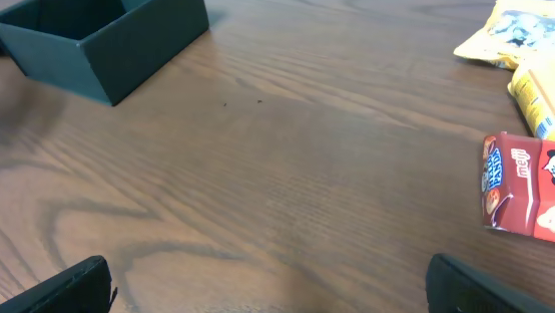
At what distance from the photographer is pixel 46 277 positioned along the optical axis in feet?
0.774

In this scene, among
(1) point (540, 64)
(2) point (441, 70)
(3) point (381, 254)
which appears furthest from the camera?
(2) point (441, 70)

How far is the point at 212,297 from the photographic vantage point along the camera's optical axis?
217 millimetres

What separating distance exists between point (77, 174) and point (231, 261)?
0.185 meters

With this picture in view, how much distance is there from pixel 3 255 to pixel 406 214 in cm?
32.3

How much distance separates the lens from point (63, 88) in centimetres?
40.9

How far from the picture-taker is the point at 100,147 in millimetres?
328

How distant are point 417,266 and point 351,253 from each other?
0.044 m

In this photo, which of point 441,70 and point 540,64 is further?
point 441,70

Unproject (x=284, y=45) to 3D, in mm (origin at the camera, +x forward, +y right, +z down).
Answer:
(430, 8, -145)

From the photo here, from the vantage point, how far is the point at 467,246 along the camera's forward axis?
0.749 feet

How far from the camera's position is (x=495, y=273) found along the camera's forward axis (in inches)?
8.44

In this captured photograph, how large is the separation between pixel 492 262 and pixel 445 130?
0.125 m

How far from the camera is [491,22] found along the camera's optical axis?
0.378 metres

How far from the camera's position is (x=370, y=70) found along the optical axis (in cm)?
37.5

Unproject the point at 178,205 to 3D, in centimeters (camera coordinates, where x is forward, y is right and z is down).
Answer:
(27.1, -8.4, 4.1)

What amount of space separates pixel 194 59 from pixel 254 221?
0.868 feet

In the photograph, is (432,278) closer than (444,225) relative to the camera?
Yes

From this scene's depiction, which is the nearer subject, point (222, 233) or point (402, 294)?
point (402, 294)

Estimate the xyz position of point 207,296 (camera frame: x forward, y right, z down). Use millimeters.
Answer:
(218, -48, 96)

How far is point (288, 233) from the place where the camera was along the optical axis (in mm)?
246

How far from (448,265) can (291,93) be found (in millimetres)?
291

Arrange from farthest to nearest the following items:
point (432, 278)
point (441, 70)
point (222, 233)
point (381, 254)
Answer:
point (441, 70) > point (222, 233) > point (381, 254) > point (432, 278)
